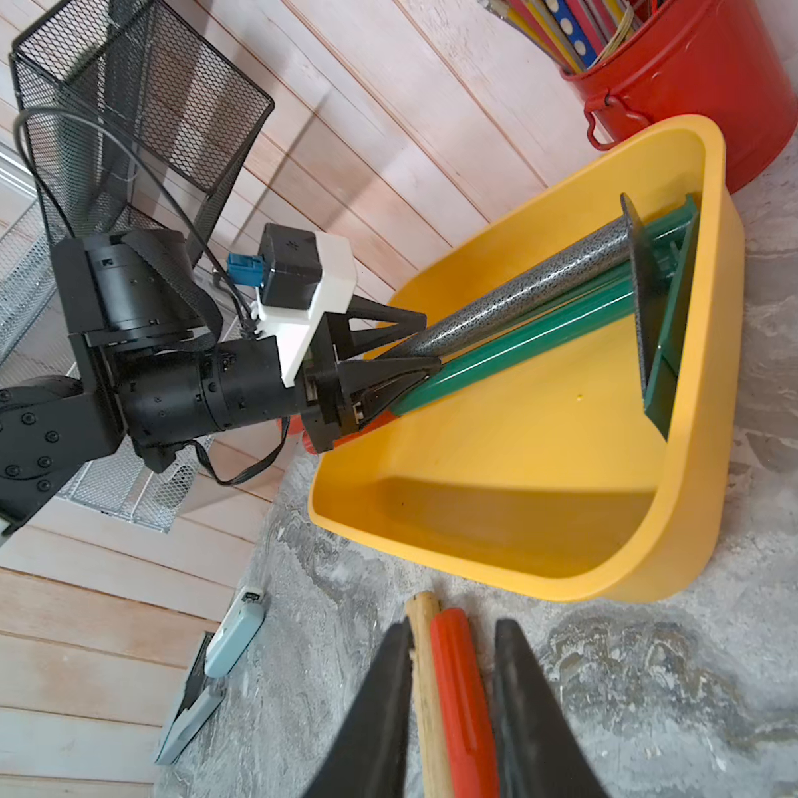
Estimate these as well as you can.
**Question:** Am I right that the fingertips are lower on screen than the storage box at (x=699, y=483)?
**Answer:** Yes.

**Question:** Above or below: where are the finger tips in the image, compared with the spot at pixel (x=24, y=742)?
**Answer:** Above.

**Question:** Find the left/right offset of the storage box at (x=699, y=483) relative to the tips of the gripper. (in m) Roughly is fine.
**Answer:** Right by 0.09 m.

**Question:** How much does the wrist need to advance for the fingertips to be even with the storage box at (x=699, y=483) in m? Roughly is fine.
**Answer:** 0.08 m.

